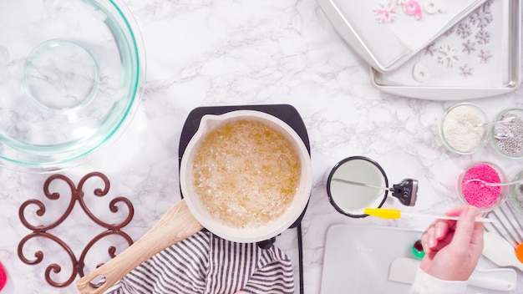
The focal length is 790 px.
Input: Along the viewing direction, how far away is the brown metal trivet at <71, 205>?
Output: roughly 113.4 cm
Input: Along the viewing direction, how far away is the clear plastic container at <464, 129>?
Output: roughly 115.6 cm
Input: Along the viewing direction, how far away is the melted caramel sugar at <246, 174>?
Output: roughly 108.5 cm
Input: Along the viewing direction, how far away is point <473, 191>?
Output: roughly 116.7 cm
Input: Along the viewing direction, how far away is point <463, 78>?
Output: roughly 115.1 cm
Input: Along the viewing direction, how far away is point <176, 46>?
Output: roughly 113.9 cm
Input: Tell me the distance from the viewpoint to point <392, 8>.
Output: roughly 112.1 cm
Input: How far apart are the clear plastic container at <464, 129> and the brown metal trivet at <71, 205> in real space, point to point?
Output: roughly 57.7 cm
